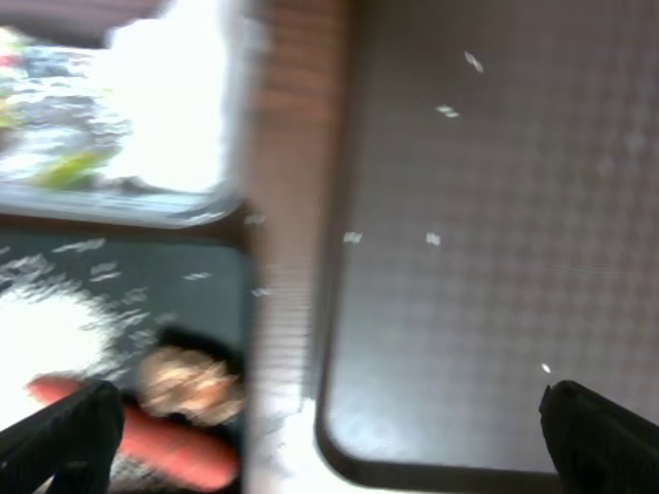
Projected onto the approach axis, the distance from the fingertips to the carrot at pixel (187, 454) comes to 116 millimeters.
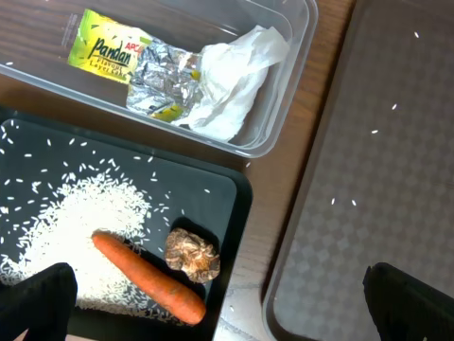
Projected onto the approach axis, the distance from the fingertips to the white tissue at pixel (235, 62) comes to 227 millimeters.
